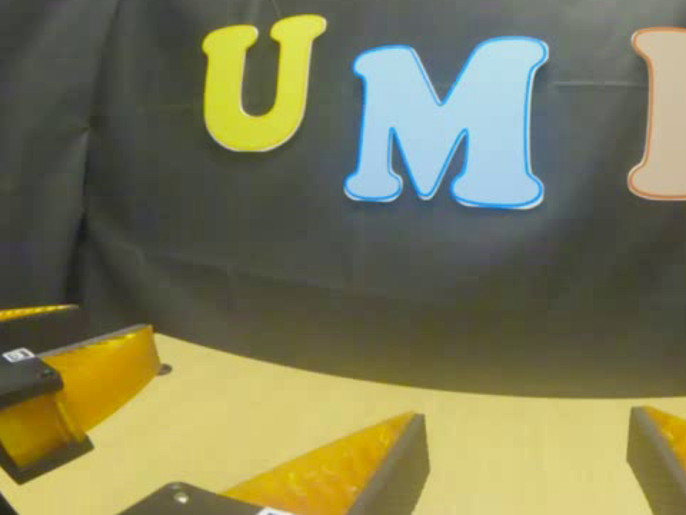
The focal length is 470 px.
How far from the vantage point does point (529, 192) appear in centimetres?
67.3

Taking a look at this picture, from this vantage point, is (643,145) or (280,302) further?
(280,302)

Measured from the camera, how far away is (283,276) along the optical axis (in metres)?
0.92

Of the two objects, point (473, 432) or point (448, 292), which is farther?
point (448, 292)

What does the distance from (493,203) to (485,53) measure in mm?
292

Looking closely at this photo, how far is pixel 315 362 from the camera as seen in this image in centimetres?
91.5

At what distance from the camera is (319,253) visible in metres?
0.88

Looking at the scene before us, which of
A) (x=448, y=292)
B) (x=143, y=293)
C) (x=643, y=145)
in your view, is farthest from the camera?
(x=143, y=293)

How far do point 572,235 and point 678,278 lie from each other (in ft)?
0.64

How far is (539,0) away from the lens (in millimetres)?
624

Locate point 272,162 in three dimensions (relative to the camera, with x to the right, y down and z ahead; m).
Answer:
(-0.150, -0.205, 0.903)

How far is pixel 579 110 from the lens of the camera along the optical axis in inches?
24.28

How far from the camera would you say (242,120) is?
93.1 centimetres

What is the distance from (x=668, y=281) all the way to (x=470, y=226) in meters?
0.34

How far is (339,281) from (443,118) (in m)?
0.38

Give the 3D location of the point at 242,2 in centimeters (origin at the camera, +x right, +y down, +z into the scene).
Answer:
(-29.9, -63.8, 91.9)

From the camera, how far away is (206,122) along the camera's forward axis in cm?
97.3

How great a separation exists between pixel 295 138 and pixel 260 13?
0.36m

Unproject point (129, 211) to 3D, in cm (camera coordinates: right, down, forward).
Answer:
(-57.1, -11.4, 110.0)

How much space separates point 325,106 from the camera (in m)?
0.84

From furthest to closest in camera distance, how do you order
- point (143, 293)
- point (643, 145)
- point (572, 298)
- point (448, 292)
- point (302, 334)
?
point (143, 293) → point (302, 334) → point (448, 292) → point (572, 298) → point (643, 145)

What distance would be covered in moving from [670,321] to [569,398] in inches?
8.92

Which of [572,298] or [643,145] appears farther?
[572,298]
